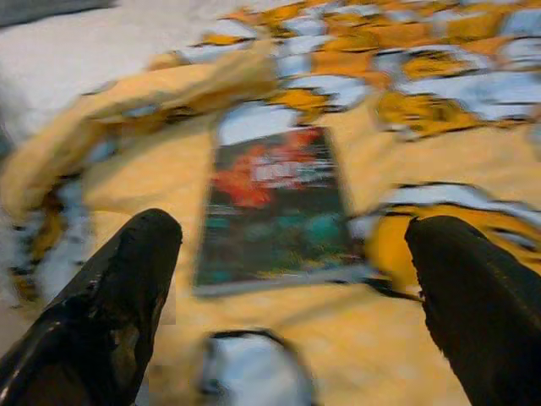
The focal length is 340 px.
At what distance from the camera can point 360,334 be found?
23.5 cm

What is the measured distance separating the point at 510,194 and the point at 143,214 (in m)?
0.340

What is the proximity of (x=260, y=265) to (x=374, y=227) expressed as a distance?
104 millimetres

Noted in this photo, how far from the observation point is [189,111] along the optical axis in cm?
45.7

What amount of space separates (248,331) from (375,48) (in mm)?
567

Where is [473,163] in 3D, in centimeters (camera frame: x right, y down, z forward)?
(21.2, -3.7, 35.4)

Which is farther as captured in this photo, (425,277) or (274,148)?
(274,148)

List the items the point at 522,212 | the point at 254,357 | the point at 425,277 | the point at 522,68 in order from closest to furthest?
the point at 425,277 → the point at 254,357 → the point at 522,212 → the point at 522,68

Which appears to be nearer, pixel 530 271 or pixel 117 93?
pixel 530 271

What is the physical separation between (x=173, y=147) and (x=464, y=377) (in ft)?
1.340

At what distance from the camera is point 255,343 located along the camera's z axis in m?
0.245

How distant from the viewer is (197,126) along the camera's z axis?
0.460 meters

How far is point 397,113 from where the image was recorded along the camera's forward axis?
43.8 cm

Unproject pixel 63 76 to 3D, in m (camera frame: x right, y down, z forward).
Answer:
(-0.421, -0.250, 0.692)

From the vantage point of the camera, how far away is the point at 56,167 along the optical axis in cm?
39.6

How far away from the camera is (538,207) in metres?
0.301

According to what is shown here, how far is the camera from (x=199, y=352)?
25.5 centimetres

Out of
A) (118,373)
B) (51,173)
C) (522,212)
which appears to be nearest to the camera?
(118,373)

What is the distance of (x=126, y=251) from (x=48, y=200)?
42.0cm

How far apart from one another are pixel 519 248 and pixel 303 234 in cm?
16.8

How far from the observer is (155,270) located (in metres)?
0.082

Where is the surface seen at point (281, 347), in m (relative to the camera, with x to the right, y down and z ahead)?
(0.008, 0.104, 0.239)

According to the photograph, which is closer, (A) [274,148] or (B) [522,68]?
(A) [274,148]
